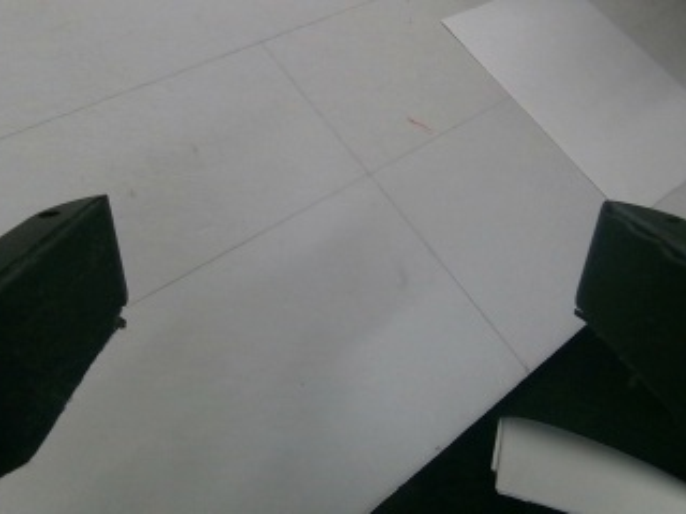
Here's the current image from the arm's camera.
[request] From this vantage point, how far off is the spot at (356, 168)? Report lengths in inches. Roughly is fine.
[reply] 8 inches
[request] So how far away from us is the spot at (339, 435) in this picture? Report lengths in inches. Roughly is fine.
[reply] 6 inches
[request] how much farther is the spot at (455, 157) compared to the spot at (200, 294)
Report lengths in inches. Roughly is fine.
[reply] 2 inches
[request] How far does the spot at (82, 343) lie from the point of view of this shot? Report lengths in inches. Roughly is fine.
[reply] 3 inches
